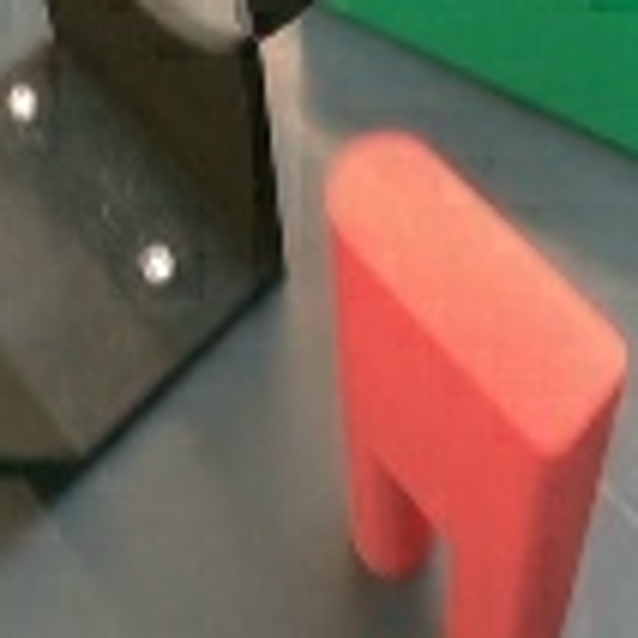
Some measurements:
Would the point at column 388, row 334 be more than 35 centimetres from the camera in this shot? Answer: Nope
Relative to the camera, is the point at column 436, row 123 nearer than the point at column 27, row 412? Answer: Nope
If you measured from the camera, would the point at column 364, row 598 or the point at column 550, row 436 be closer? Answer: point at column 550, row 436
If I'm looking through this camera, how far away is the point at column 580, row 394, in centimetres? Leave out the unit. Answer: 15.5
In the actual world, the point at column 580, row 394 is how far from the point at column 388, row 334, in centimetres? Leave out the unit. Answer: 3.9
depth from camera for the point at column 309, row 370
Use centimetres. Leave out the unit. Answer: 28.5
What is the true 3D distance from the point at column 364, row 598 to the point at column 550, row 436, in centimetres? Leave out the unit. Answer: 10.9
